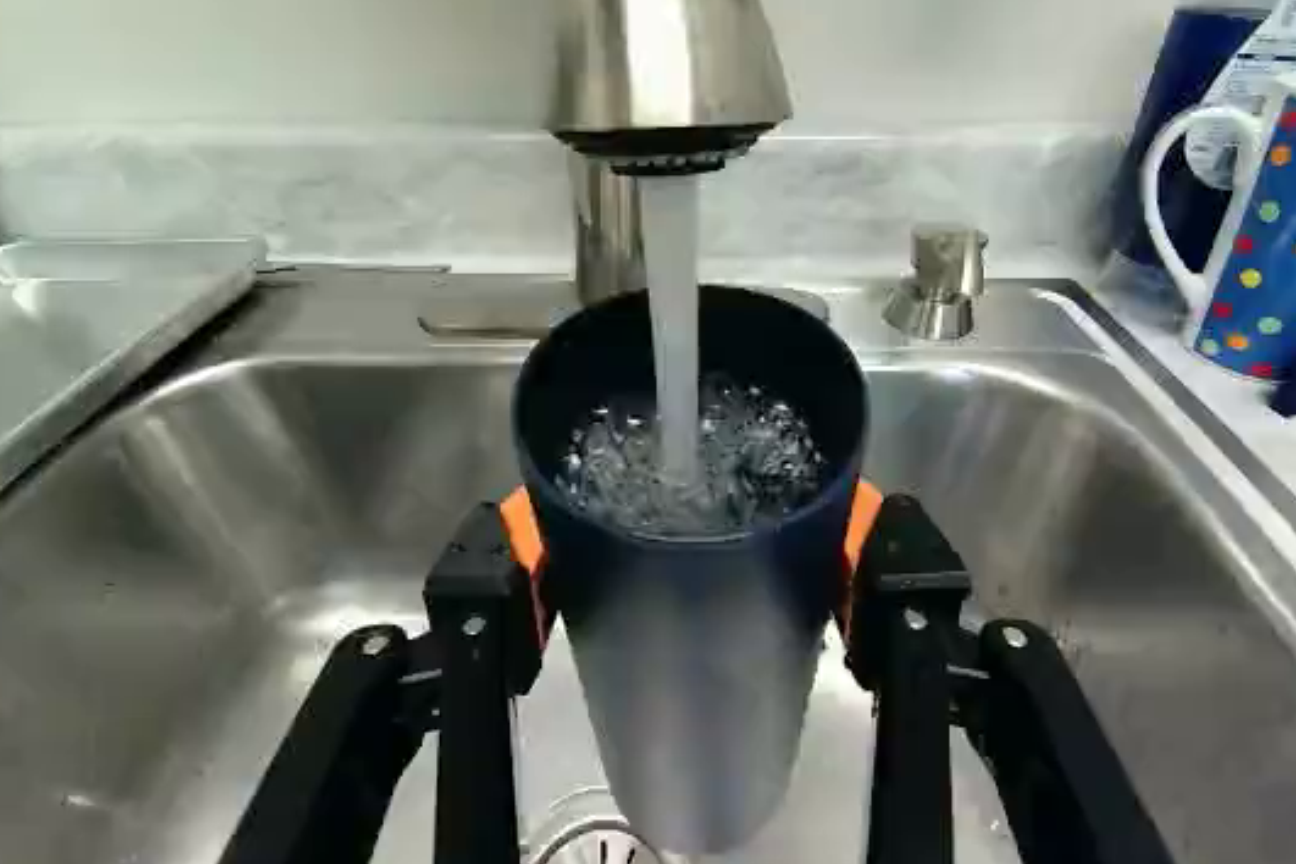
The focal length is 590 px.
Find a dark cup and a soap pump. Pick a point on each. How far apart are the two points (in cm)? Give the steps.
Dark cup: pixel (689, 677), depth ≈ 11.0 cm
Soap pump: pixel (940, 279), depth ≈ 33.9 cm
Difference across the image ≈ 18.4 cm
Depth difference = 33.9 − 11.0 = 22.9 cm
Straight-line distance = √(difference across the image² + depth difference²) = √(18.4² + 22.9²) = 29.4 cm
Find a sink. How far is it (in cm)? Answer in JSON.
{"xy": [303, 521], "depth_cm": 38.7}
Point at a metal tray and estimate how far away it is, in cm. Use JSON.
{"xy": [57, 350], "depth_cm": 35.9}
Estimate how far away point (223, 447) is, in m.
0.346
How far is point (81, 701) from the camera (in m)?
0.281
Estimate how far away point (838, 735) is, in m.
0.370
